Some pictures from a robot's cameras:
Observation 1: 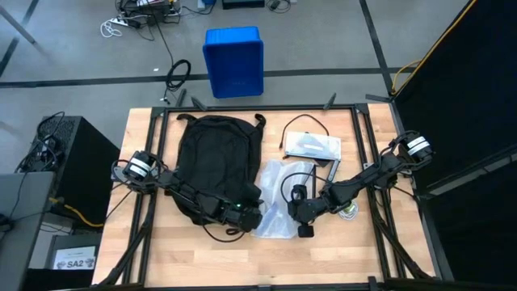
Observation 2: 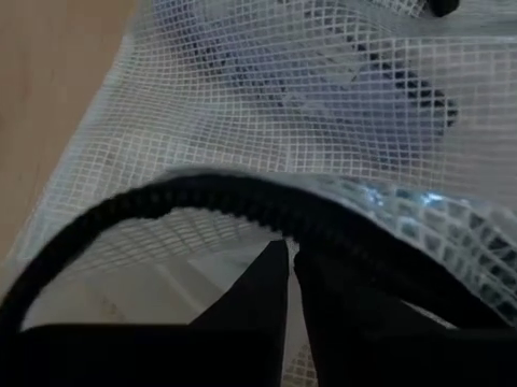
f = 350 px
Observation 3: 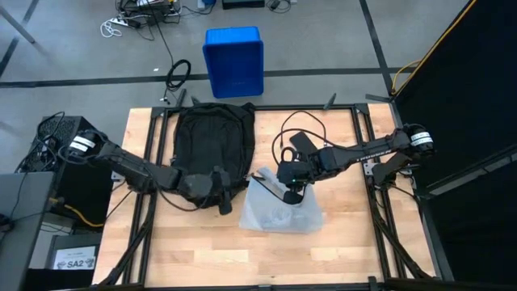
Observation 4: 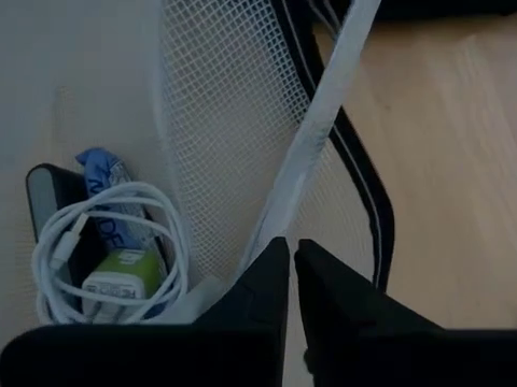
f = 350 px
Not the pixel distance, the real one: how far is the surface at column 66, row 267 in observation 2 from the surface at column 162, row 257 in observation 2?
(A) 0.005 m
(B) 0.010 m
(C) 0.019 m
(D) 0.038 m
D
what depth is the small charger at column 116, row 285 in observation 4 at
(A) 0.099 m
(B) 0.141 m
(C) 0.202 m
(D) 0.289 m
C
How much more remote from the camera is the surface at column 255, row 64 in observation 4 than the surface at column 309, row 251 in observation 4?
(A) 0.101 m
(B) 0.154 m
B
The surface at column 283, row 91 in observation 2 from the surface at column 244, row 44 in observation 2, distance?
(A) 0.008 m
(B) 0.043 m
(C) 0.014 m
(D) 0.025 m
D
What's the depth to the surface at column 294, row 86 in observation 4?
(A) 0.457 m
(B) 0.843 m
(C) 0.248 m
C
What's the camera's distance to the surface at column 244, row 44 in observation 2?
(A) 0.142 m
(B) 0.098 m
A
